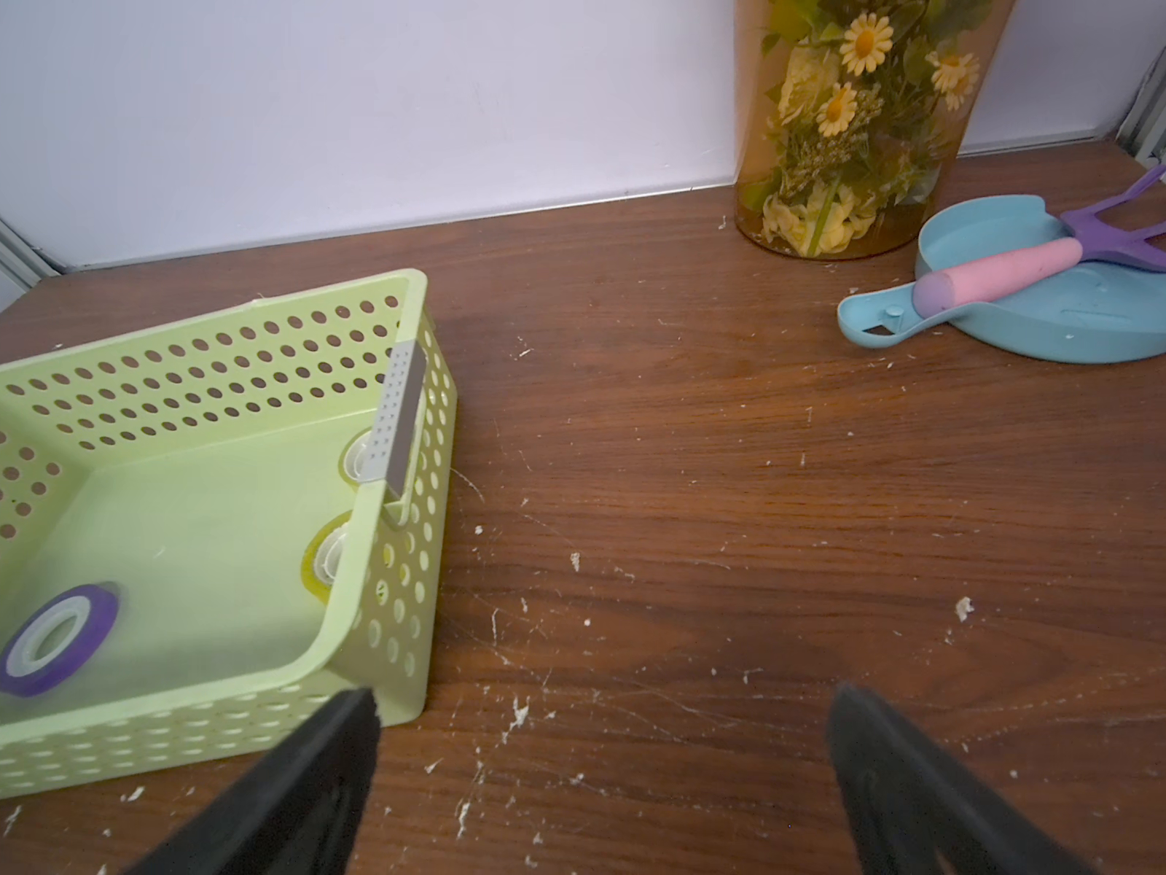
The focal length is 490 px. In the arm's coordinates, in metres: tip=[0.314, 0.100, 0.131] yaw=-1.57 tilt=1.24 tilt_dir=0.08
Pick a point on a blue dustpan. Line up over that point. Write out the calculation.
Blue dustpan: at (1111, 329)
Going straight down, the gripper lands at: (661, 827)
Error right in the image ≈ 0.249 m
Error up in the image ≈ 0.187 m
Image right, in the arm's axes = (cos(yaw), sin(yaw)) = (cos(-1.57), sin(-1.57)) = (0.001, -1.000)
Image up, in the arm's axes = (-sin(yaw), cos(yaw)) = (1.000, 0.001)
Move = error right * image right + error up * image up = 0.249 * (0.001, -1.000) + 0.187 * (1.000, 0.001) = (0.187, -0.249) m
New position = tip + move = (0.314, 0.100) + (0.187, -0.249) = (0.501, -0.149) m
Distance to move = sqrt(0.187^2 + (-0.249)^2) = 0.311 m
Lined up before the move (within 0.02 m)? 0.311 >= 0.02, so no
